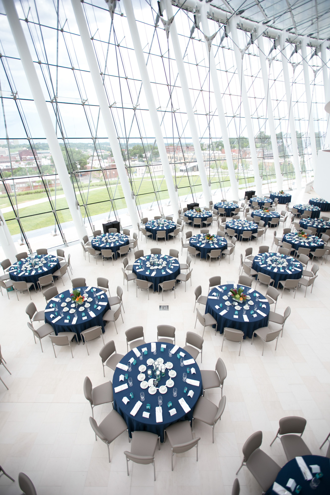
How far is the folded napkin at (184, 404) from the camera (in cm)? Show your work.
Edges: (180, 398), (188, 411)
Physical size ≈ 30.2 cm
Apparent size = √((188 − 180)² + (411 − 398)²) = 15 px
Focal length ≈ 230 px
Depth = focal length × physical size ÷ apparent size = 230 × 30.2 ÷ 15 = 463.1 cm
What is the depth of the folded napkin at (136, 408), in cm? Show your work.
Edges: (140, 401), (131, 415)
Physical size ≈ 32.0 cm
Apparent size = √((140 − 131)² + (415 − 401)²) = 17 px
Depth = focal length × physical size ÷ apparent size = 230 × 32.0 ÷ 17 = 432.9 cm
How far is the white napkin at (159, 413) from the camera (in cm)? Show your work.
Edges: (158, 406), (159, 422)
Physical size ≈ 30.7 cm
Apparent size = √((159 − 158)² + (422 − 406)²) = 16 px
Depth = focal length × physical size ÷ apparent size = 230 × 30.7 ÷ 16 = 441.3 cm
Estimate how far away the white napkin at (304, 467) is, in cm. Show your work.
Edges: (298, 456), (309, 480)
Physical size ≈ 41.8 cm
Apparent size = √((309 − 298)² + (480 − 456)²) = 26 px
Depth = focal length × physical size ÷ apparent size = 230 × 41.8 ÷ 26 = 369.8 cm
